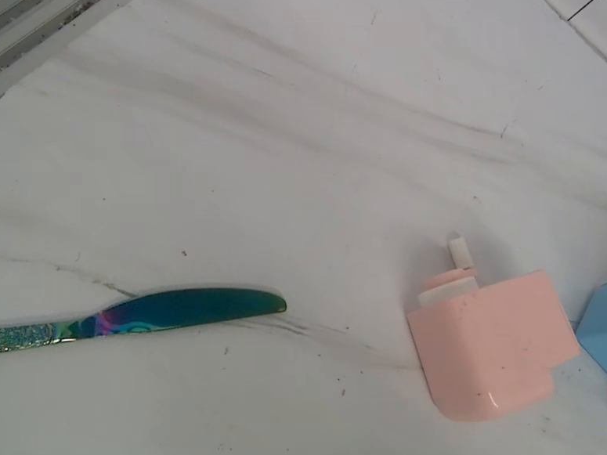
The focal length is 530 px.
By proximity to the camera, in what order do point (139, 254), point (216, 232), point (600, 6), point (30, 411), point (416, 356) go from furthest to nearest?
point (600, 6) → point (416, 356) → point (216, 232) → point (139, 254) → point (30, 411)

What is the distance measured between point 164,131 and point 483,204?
23.4 cm

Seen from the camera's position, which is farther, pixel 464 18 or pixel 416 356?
pixel 464 18

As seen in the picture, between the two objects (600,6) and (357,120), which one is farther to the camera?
(600,6)

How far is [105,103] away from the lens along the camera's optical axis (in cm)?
29.9

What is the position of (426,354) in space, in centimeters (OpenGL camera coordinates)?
(7.1, -6.8, -31.9)

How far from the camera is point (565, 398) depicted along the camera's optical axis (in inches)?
14.75

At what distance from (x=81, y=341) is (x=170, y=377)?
0.048 m

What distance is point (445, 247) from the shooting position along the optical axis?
0.370 metres

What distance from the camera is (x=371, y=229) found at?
0.350 m

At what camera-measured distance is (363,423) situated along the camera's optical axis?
310mm

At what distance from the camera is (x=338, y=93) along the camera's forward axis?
372 millimetres

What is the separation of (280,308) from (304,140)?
10.8 centimetres

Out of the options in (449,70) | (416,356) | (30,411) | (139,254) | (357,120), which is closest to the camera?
(30,411)

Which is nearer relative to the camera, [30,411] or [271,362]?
[30,411]

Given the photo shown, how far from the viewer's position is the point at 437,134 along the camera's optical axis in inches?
15.71

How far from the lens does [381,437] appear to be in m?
0.312

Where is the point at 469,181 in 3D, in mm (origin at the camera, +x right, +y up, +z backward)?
(121, 33, -398)

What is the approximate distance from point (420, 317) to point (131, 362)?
0.539 feet

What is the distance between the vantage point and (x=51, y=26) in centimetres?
31.7

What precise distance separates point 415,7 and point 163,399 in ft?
1.112

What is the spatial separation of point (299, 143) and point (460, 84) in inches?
6.26

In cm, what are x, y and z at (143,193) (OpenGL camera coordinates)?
(-9.1, 1.9, -29.4)
